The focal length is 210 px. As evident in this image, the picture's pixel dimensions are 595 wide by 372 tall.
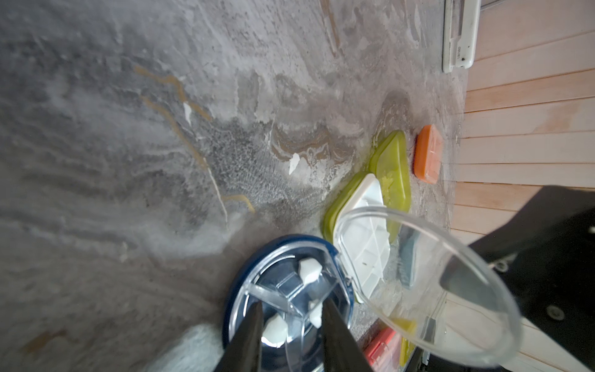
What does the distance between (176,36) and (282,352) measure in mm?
147

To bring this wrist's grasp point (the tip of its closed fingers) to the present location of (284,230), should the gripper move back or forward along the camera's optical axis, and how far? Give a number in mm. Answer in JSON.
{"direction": "forward", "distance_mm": 30}

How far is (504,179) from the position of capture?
0.56m

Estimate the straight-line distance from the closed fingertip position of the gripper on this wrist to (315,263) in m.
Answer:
0.04

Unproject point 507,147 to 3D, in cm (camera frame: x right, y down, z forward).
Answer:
(57.1, -10.8, 55.1)

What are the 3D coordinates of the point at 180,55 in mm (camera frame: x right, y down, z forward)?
(-42, -47, 78)

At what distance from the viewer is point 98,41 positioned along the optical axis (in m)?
0.06

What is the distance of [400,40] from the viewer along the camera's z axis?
216 mm

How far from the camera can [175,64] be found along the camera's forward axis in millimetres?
77

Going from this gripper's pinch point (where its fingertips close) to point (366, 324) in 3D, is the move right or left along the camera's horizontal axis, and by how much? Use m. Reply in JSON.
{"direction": "right", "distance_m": 0.081}

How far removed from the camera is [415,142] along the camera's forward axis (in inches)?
11.03

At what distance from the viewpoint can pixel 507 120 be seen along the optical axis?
1.792 ft

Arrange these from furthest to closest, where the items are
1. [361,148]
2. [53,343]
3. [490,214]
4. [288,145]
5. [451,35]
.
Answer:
[490,214], [451,35], [361,148], [288,145], [53,343]

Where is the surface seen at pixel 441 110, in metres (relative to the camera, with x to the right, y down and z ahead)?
(0.262, -0.131, 0.365)

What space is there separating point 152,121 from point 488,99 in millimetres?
790

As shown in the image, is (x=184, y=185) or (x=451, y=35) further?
(x=451, y=35)

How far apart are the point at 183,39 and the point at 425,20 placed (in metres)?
0.32

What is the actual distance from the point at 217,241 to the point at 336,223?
8.3 cm

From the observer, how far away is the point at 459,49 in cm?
31.8

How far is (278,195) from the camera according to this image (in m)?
0.12

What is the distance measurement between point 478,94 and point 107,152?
2.641 ft

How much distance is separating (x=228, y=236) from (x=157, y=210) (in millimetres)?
32

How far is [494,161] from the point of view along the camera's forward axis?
1.872 feet

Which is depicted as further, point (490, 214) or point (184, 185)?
point (490, 214)

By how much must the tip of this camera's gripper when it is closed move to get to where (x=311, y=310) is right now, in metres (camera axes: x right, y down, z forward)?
(0.011, 0.017, 0.029)

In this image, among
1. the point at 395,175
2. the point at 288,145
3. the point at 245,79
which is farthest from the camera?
the point at 395,175

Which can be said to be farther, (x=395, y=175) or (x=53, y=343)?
(x=395, y=175)
